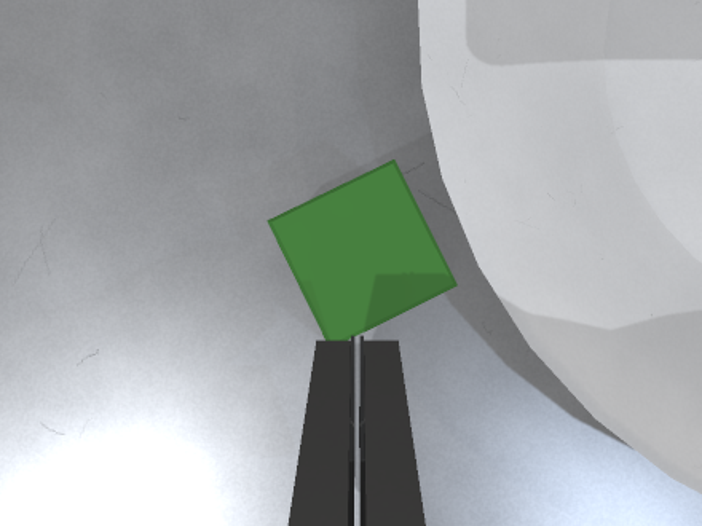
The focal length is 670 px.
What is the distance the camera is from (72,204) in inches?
6.29

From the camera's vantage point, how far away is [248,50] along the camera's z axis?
0.539 ft

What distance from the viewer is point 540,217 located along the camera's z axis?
14.7 cm

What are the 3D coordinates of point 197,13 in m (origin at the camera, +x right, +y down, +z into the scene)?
(-0.037, -0.060, 0.165)

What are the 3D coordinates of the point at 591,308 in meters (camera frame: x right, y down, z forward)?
(0.052, 0.010, 0.145)

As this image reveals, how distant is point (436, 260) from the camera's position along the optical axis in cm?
13.3

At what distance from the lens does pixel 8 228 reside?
15.9 centimetres

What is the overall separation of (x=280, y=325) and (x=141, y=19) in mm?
81

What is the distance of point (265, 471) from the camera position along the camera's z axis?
15.6cm

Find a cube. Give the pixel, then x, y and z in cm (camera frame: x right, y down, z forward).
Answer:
[362,252], at (0.2, -0.2, 13.3)

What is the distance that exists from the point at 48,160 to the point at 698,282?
0.511 feet

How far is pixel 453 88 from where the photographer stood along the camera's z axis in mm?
142

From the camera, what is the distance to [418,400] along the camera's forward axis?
0.159m
